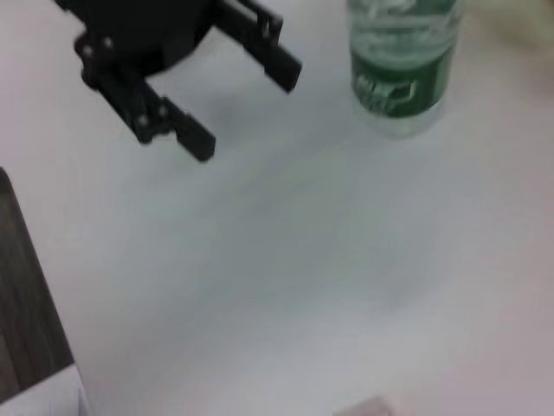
> Estimate the distance from the camera to the spot at pixel x=494, y=250. I need it in inches. Number only.
12.7
> Looking at this photo, what's the depth of the spot at pixel x=43, y=102 (inches)? Number only.
16.7
> what depth is the spot at pixel x=85, y=96 at
I need it in inches. Number only.
16.5
> Checking: how far is the spot at pixel x=131, y=334 from the spot at pixel x=136, y=82 (inches)? Number only.
6.6
> Depth estimate for the spot at pixel x=131, y=334, please. I need it in inches. Number only.
13.4
> What is the distance between the camera and the spot at pixel x=318, y=175 (inches)? Number only.
14.2
